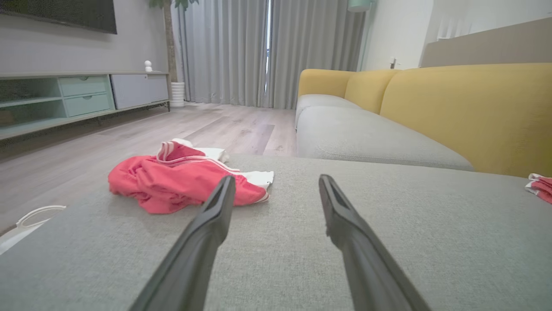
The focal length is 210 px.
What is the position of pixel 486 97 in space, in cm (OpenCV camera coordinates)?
(75.2, -24.2, 72.0)

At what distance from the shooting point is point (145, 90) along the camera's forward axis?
228.7cm

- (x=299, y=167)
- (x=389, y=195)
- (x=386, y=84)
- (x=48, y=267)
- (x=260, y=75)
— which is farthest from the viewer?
(x=260, y=75)

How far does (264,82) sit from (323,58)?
1039 mm

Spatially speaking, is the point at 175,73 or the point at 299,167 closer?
the point at 299,167

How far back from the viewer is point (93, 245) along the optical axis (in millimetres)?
232

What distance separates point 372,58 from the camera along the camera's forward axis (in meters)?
2.734

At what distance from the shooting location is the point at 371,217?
0.293m

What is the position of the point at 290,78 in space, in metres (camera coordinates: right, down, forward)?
(0.244, -1.456, 3.535)

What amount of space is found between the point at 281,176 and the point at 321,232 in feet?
0.497

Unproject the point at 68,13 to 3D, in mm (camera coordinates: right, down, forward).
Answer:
(-1704, -1241, 1599)

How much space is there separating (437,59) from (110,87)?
105.11 inches

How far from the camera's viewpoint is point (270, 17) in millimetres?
3227

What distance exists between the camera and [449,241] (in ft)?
0.845

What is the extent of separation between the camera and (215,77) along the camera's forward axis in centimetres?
360.3

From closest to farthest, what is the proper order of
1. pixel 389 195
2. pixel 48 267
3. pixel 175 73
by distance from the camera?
pixel 48 267, pixel 389 195, pixel 175 73

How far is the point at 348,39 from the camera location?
10.741 ft

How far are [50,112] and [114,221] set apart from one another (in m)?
1.963

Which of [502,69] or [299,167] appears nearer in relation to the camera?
[299,167]

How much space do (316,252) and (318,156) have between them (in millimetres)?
519

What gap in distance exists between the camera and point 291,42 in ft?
10.947

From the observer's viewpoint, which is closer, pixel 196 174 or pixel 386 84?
pixel 196 174

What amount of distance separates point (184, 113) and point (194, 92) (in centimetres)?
116.1
